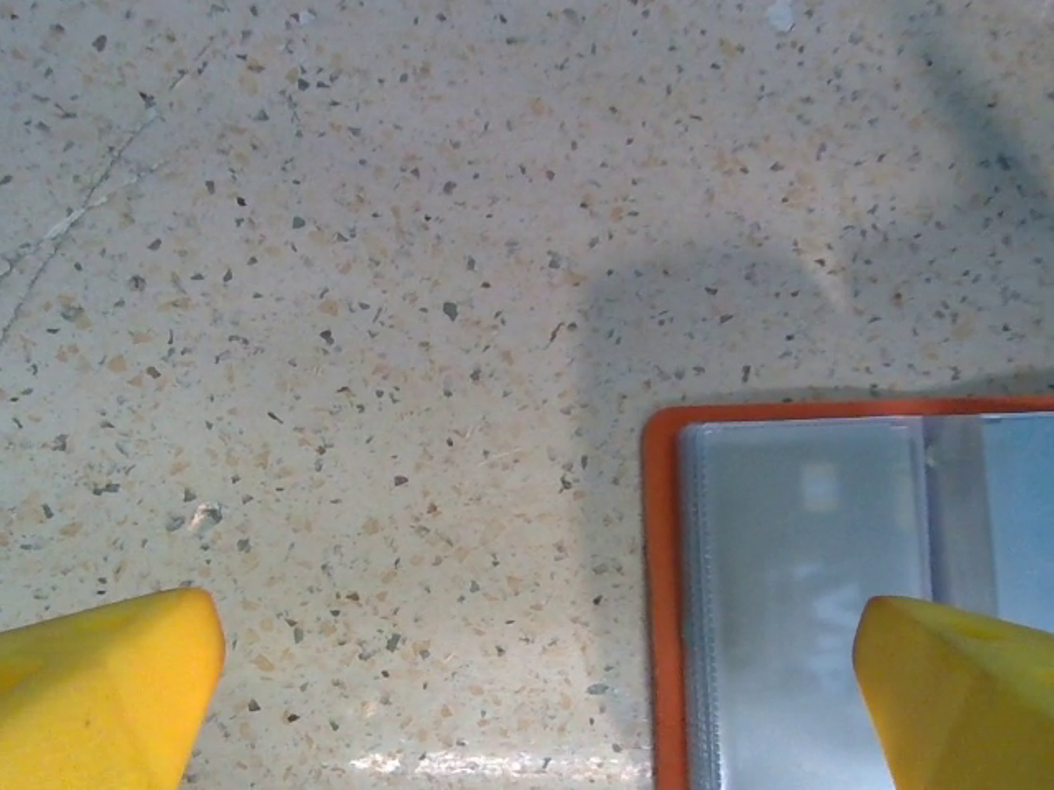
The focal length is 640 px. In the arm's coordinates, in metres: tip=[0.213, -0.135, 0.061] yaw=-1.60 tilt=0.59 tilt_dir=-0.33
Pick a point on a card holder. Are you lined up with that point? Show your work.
Card holder: at (824, 576)
Going straight down, the gripper lands at: (491, 567)
Offset right in the picture ≈ 0.075 m
Offset up in the picture ≈ -0.002 m
Picture right, in the arm's axes = (cos(yaw), sin(yaw)) = (cos(-1.60), sin(-1.60)) = (-0.029, -1.000)
Picture up, in the arm's axes = (-sin(yaw), cos(yaw)) = (1.000, -0.029)
Move = offset right * picture right + offset up * picture up = 0.075 * (-0.029, -1.000) + (-0.002) * (1.000, -0.029) = (-0.004, -0.075) m
Target = tip + move = (0.213, -0.135) + (-0.004, -0.075) = (0.209, -0.210) m
Distance to move = sqrt((-0.004)^2 + (-0.075)^2) = 0.075 m
Lined up (within 0.02 m)? 0.075 >= 0.02, so no
